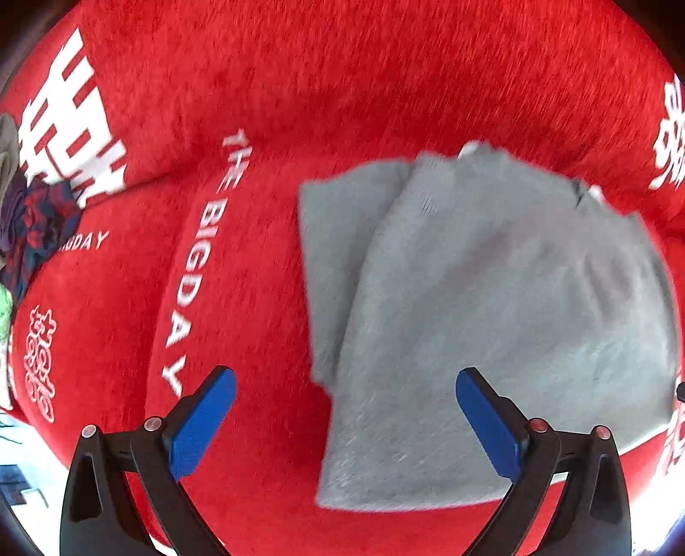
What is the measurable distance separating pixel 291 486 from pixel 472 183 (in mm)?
279

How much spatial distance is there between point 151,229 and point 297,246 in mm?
202

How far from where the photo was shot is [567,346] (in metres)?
0.14

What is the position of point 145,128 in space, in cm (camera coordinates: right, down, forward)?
(-22.9, -18.6, 19.6)

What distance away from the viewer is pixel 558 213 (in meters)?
0.18

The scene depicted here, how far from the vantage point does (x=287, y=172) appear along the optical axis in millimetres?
244

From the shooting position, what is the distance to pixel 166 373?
194mm

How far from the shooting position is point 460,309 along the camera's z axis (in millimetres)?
161

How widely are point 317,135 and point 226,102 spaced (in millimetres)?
99

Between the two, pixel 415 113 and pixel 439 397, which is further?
pixel 415 113

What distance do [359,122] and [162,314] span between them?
10.58 inches

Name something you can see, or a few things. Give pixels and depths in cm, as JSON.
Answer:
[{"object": "grey garment", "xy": [492, 324], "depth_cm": 15.5}, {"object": "red blanket", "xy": [385, 86], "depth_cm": 17.3}]

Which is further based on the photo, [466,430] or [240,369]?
[240,369]

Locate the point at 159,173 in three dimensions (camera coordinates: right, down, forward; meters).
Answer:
(-0.236, -0.149, 0.253)

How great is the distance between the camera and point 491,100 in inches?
6.43

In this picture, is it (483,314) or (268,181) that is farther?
(268,181)

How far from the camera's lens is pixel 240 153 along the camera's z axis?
0.832 feet

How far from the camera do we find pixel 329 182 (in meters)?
0.21
